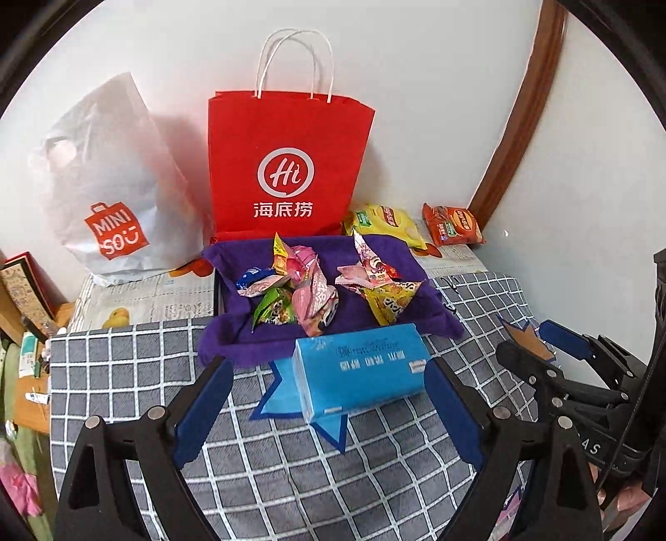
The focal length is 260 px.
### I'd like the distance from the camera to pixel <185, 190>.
The camera is 334 millimeters from pixel <185, 190>.

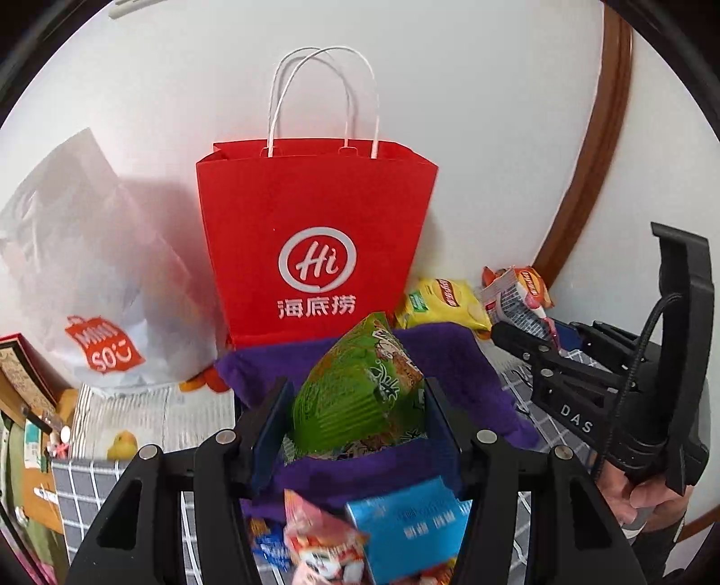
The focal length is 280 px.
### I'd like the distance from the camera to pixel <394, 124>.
The camera is 292 millimeters from pixel <394, 124>.

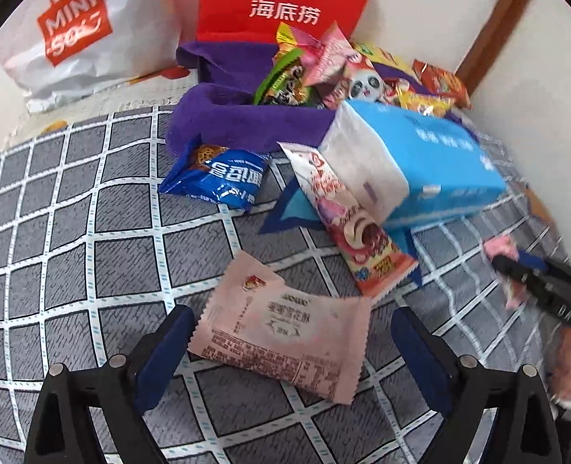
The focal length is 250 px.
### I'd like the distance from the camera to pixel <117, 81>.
The camera is 221 millimeters from pixel <117, 81>.

